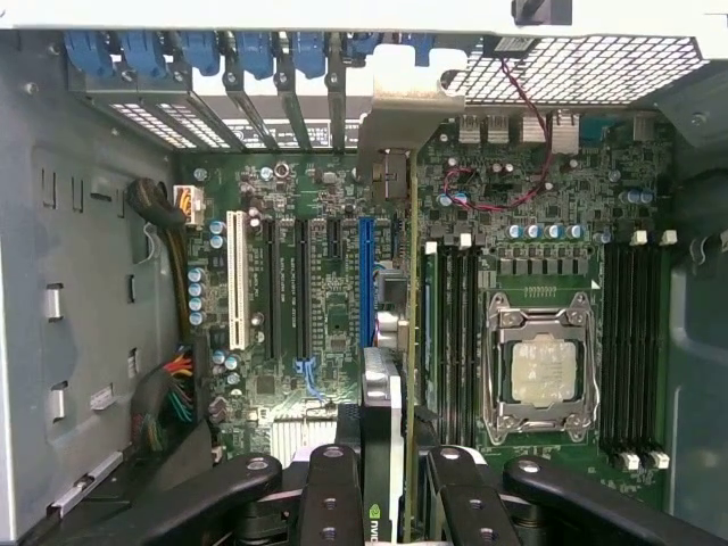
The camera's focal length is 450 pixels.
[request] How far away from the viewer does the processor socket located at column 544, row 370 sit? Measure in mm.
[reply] 294 millimeters
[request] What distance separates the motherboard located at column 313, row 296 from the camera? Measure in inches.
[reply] 11.5 inches
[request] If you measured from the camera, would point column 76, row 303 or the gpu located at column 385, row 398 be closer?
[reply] the gpu located at column 385, row 398
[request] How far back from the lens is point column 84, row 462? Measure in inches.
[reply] 7.3 inches
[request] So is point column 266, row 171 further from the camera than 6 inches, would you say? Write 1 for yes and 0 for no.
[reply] 1
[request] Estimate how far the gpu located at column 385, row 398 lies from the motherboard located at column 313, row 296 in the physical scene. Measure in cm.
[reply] 17.2 centimeters
